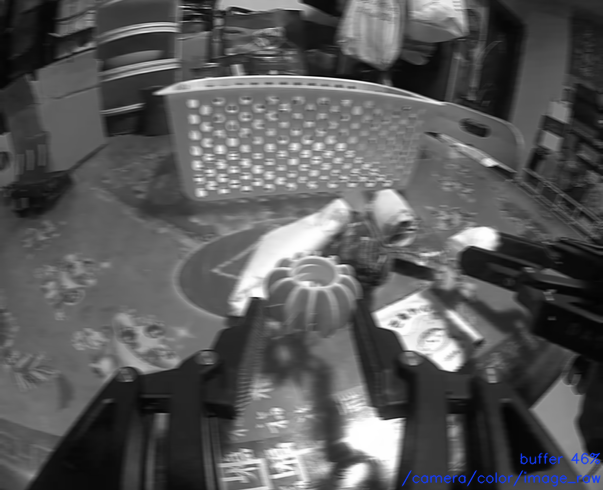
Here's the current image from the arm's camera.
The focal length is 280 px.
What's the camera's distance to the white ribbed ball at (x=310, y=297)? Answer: 11.3cm
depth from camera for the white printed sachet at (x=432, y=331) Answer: 15.7cm
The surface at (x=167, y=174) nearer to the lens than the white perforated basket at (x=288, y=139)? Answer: No
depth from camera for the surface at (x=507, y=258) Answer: 12.4cm
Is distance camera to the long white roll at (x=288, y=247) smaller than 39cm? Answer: Yes
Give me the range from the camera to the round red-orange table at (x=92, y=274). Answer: 18.5cm
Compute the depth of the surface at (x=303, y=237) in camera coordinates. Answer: 17.8cm
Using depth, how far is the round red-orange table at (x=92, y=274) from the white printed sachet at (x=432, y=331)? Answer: 26.7cm
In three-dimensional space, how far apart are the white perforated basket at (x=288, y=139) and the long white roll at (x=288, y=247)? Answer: 11.7cm
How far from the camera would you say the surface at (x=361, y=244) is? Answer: 17.5cm
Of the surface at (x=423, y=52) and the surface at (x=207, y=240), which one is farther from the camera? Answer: The surface at (x=423, y=52)
